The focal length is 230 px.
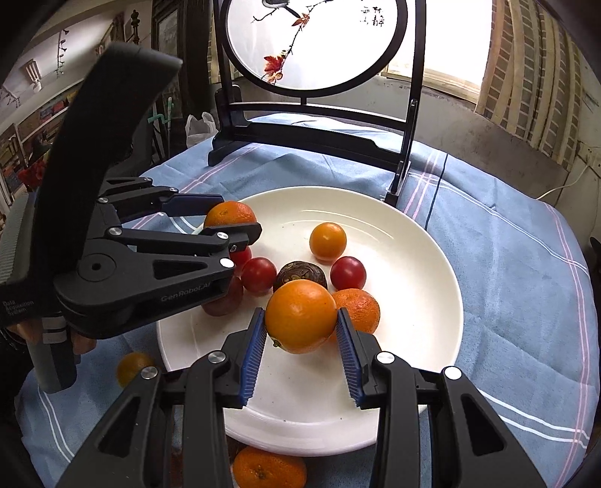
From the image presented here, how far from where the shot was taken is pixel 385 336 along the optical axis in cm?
16.8

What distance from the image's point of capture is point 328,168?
369mm

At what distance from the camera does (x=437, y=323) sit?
0.159m

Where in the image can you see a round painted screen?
[315, 41]

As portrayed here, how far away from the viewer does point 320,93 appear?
0.286m

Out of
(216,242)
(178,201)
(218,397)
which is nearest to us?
(218,397)

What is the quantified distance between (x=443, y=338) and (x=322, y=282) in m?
0.107

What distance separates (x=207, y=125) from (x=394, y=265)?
1189mm

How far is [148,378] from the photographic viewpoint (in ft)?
0.193

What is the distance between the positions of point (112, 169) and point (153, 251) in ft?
7.098

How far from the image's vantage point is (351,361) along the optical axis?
83 mm

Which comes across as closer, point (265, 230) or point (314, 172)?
point (265, 230)

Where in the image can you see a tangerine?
(269,469)

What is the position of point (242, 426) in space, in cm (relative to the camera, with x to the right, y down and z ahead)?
(-3.6, 10.4, 10.9)

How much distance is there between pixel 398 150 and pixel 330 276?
354 millimetres

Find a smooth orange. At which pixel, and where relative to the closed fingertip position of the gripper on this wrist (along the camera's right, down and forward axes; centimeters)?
(300,316), offset (-0.2, -0.8, -2.4)

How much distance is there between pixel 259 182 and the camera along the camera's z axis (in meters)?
0.337

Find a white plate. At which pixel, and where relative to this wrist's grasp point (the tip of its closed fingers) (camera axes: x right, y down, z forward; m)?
[413,262], offset (0.107, -0.030, 0.077)

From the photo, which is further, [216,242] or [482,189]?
[482,189]

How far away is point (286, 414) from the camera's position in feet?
0.429

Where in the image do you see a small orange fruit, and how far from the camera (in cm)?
(131,368), 12.5 cm

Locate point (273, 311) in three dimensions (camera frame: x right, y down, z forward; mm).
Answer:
(-14, 27, 111)
